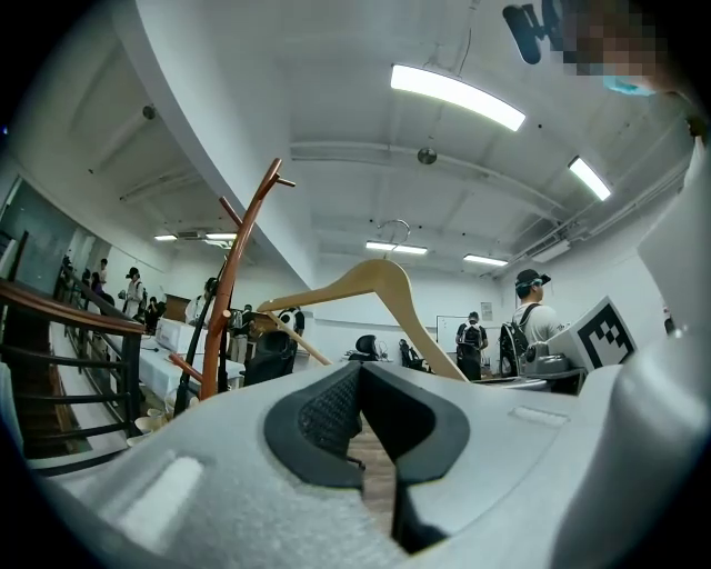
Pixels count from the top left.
Is the distance from the camera to pixel (287, 345) smaller than the distance from the camera to pixel (427, 160)? Yes or no?
Answer: Yes
What's the camera depth reading for pixel (349, 225) (m)?
Answer: 3.4
What's the depth of pixel (344, 185) in this frame (m)?
Answer: 2.6
the camera and pixel (320, 189) more than 1.9 metres apart? Yes or no?
Answer: Yes
